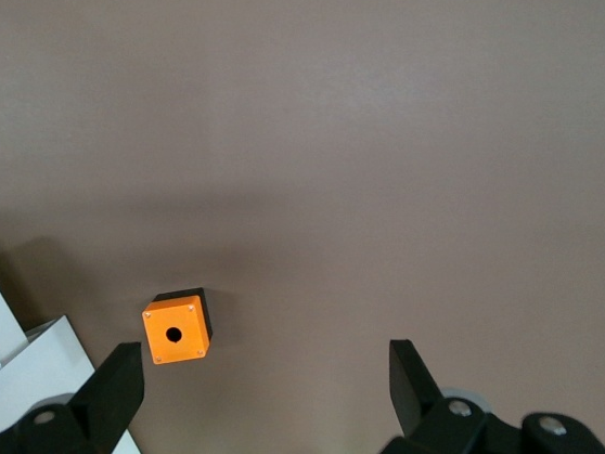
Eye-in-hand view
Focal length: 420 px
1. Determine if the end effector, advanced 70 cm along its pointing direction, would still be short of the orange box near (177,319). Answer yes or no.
no
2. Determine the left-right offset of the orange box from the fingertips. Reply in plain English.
Should be 14.3 cm left.
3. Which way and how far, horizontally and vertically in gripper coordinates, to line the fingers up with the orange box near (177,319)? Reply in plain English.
Go 14.3 cm left and 15.2 cm down.
